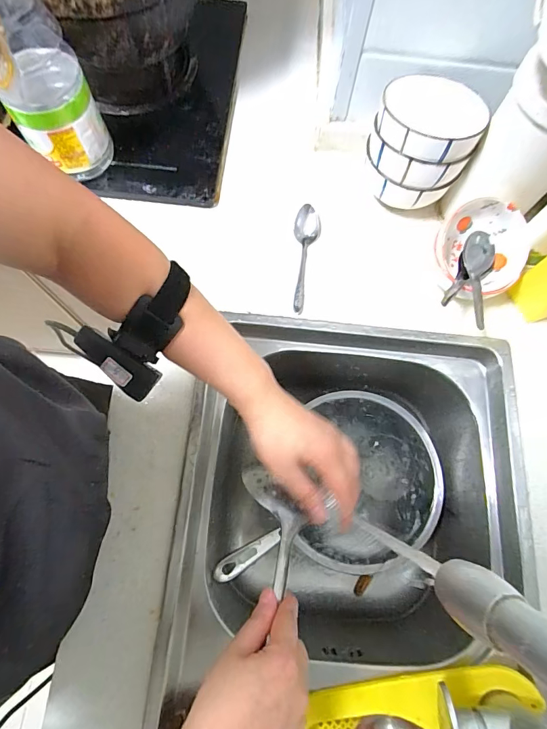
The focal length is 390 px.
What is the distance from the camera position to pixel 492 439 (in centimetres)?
49.2

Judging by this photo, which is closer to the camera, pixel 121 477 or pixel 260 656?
pixel 260 656

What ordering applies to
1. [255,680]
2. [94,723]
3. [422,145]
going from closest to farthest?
[255,680] → [94,723] → [422,145]

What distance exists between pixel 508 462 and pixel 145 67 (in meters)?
0.695

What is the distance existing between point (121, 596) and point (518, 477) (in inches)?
18.37

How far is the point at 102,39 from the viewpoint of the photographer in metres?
0.468

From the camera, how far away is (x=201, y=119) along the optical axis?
1.964ft

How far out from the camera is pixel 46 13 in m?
0.418

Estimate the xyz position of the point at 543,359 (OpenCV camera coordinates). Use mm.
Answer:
(373, -7, 534)

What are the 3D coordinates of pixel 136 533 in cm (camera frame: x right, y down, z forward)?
(-15.0, 18.6, 42.4)

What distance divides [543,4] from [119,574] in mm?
664

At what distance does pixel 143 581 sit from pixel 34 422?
0.261 metres

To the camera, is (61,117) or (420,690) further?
(61,117)

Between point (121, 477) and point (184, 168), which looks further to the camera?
point (184, 168)

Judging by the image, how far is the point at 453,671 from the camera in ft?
1.291

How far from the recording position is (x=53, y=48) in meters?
0.453

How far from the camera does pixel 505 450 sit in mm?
478

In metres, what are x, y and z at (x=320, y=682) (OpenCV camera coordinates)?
(0.050, 0.336, 0.407)

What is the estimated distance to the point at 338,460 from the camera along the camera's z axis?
32.9 centimetres

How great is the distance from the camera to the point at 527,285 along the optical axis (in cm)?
49.8

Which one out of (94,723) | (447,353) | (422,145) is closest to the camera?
(94,723)

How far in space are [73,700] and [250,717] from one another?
9.72 inches

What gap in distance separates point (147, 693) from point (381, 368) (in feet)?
1.474
